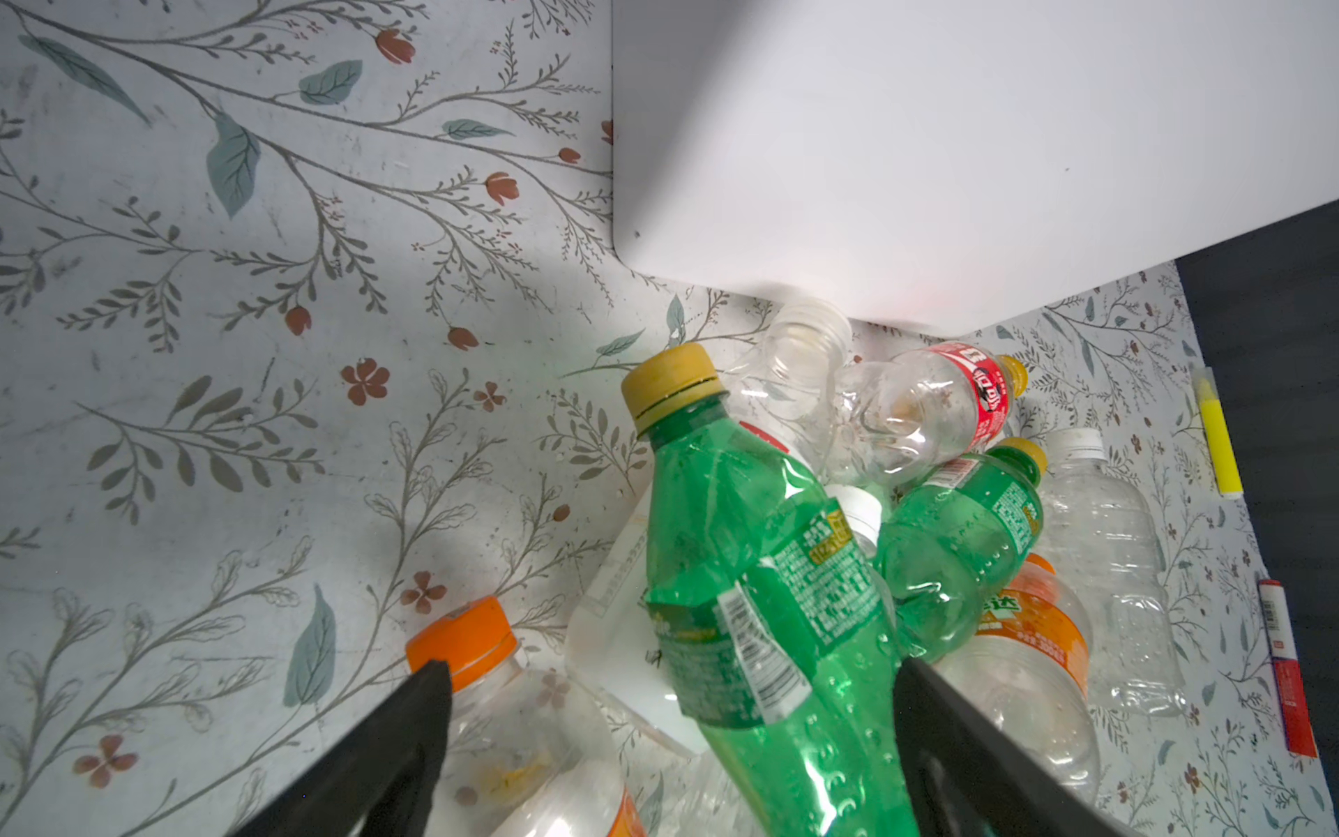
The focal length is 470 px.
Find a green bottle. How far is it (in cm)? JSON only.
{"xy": [778, 646], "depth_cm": 12.4}
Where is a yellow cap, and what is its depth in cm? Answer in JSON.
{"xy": [676, 379], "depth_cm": 13.9}
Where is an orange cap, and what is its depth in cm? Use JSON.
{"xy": [471, 640], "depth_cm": 14.5}
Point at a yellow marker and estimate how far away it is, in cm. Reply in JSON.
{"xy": [1206, 390], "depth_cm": 50.9}
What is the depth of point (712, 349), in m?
0.257
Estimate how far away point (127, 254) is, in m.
0.161
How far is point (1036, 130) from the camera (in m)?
0.155
